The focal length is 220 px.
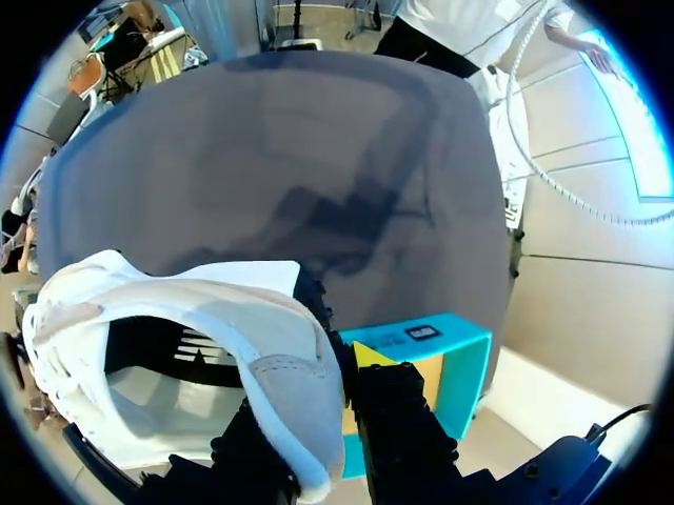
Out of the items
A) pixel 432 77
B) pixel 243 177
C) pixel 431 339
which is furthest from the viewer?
pixel 432 77

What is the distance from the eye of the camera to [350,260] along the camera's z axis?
40.0 cm

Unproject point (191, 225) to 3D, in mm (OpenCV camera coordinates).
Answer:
(-269, -60, 350)

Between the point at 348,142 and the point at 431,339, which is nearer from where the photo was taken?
the point at 431,339

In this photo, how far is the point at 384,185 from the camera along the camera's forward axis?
1.324 ft

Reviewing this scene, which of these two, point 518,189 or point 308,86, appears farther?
point 518,189

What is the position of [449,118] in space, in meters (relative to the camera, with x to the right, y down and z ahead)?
(0.283, -0.347, 0.422)

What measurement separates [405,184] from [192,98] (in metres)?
0.517

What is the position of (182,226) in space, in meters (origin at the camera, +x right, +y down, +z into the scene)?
(-0.288, -0.059, 0.347)

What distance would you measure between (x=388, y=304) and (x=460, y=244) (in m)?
0.214

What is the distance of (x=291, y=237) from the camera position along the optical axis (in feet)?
1.252

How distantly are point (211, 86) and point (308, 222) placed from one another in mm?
402

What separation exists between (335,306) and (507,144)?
1.738 m

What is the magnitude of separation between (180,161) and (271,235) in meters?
0.254

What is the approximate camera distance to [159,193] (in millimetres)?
333

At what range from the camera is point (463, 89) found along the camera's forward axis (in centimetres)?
42.8

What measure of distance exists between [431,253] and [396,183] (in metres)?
0.156

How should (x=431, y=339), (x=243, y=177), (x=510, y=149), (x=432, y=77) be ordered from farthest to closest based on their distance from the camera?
(x=510, y=149), (x=432, y=77), (x=243, y=177), (x=431, y=339)

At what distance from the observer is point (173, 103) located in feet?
1.038

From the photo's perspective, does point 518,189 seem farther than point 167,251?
Yes

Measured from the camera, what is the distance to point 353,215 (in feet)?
1.301

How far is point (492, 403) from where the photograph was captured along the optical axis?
48.84 inches

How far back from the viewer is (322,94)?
37.3 centimetres
